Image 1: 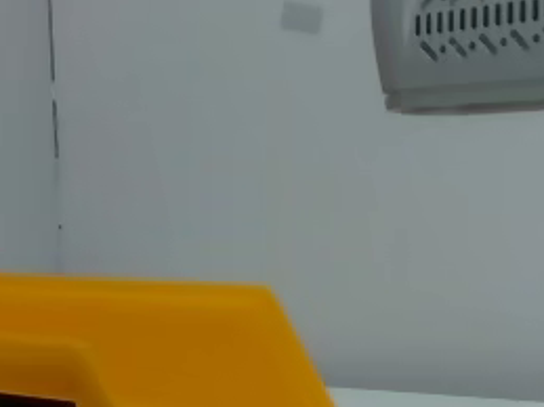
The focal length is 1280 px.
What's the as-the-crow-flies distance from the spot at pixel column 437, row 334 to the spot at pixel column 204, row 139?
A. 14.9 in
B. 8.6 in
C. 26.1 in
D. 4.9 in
B
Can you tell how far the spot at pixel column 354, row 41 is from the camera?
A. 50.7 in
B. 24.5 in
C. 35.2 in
C
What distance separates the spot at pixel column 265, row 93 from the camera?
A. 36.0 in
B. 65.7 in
A
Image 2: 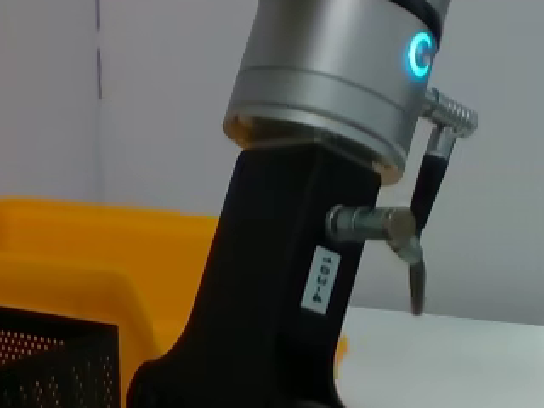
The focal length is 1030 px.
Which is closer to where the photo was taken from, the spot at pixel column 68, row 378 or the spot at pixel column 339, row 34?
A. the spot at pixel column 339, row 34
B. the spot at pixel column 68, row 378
A
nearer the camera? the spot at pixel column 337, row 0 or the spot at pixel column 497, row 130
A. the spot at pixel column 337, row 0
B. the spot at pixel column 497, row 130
A
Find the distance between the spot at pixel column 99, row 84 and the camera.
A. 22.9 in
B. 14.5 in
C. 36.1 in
C
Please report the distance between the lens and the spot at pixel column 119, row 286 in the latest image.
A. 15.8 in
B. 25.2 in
A
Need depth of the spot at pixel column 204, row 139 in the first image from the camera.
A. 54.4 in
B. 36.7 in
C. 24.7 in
B
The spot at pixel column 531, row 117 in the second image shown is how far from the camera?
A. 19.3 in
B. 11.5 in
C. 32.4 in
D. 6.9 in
C
